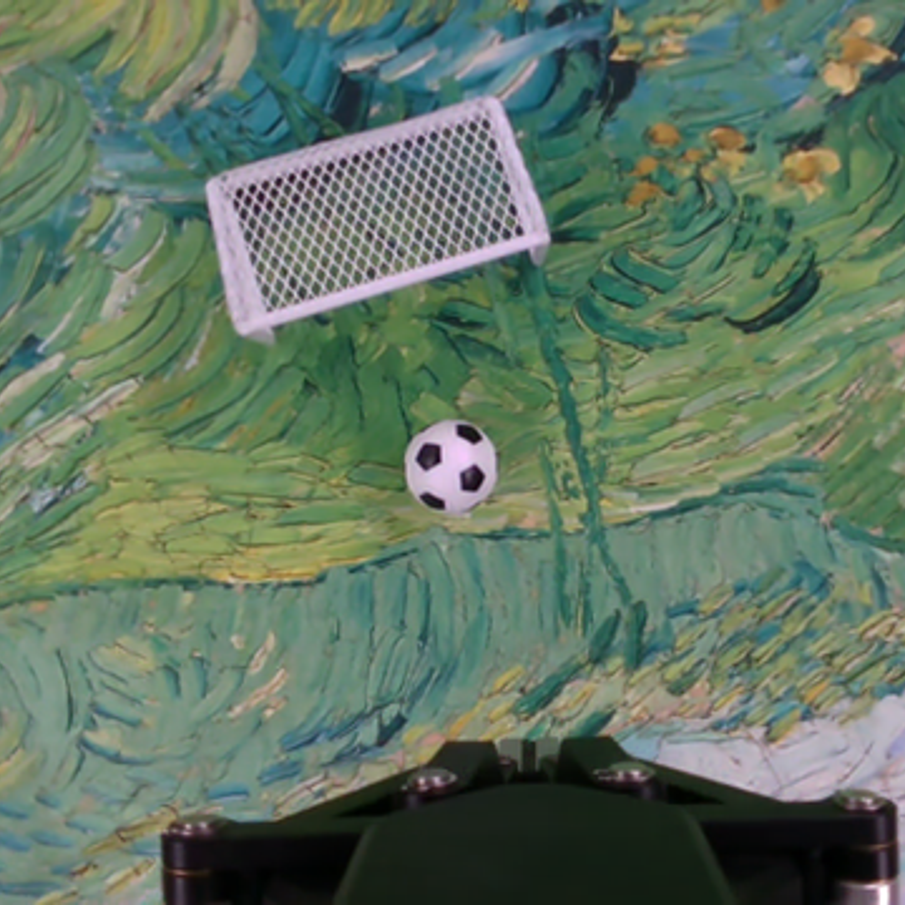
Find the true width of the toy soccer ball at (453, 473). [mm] About 34 mm.
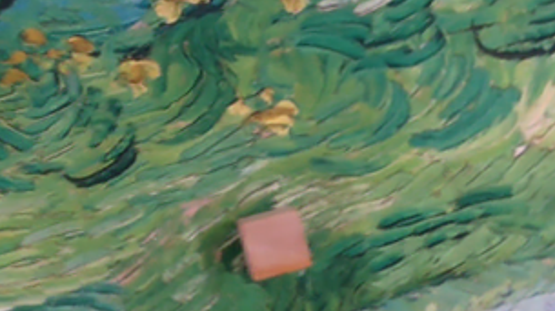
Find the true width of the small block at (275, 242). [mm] About 32 mm.
